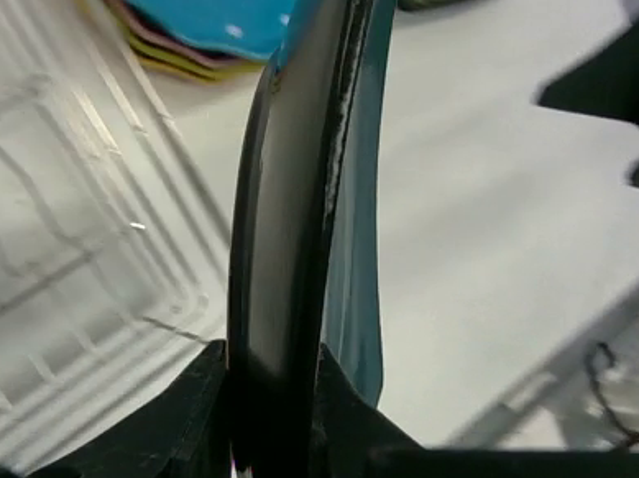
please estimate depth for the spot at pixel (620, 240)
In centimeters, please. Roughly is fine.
About 76 cm.
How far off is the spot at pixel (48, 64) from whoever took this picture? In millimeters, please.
About 418 mm.
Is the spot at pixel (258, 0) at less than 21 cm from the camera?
No.
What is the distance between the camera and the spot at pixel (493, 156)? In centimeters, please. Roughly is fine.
About 65 cm.
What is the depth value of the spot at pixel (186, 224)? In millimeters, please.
About 462 mm.
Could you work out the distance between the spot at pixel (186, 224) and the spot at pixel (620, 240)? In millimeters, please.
About 534 mm.
